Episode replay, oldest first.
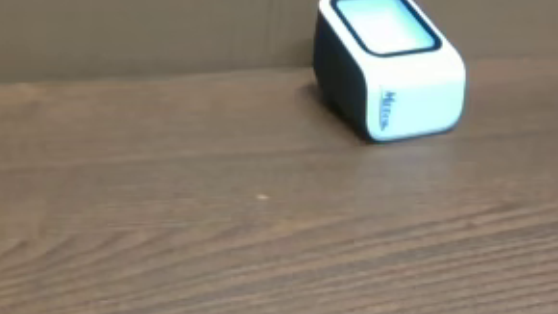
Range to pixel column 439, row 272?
Roughly 38.6 centimeters.
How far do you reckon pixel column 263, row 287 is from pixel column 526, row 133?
About 29.6 centimeters, straight-line.
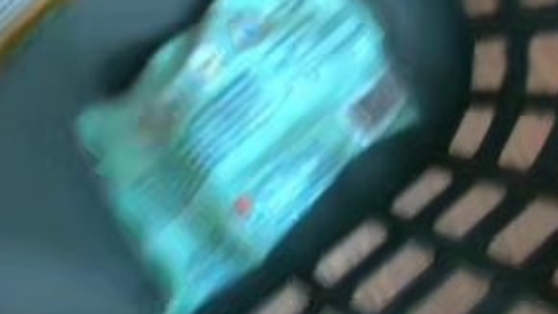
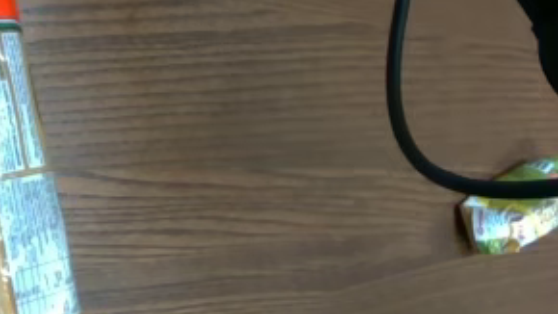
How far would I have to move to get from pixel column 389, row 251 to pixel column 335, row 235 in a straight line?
That's roughly 5.9 centimeters.
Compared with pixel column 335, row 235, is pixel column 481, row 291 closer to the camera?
No
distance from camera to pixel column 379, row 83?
Roughly 53.5 centimeters from the viewpoint.
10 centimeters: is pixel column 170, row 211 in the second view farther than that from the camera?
Yes
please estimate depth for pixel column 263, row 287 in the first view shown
About 35.9 centimeters.
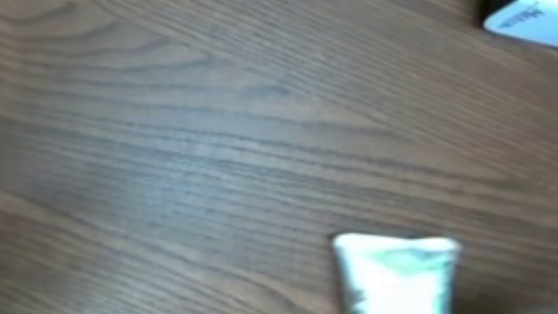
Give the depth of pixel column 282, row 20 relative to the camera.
Close to 41.2 centimeters.
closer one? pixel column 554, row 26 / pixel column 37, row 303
Pixel column 37, row 303, by the look of it.
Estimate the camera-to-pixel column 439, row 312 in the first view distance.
That's 35.7 centimeters.
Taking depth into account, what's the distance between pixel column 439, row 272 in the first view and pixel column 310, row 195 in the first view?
~10.2 centimeters
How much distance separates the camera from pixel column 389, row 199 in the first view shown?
Around 45.0 centimeters.
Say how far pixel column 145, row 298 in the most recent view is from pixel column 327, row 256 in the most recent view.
roughly 12.2 centimeters
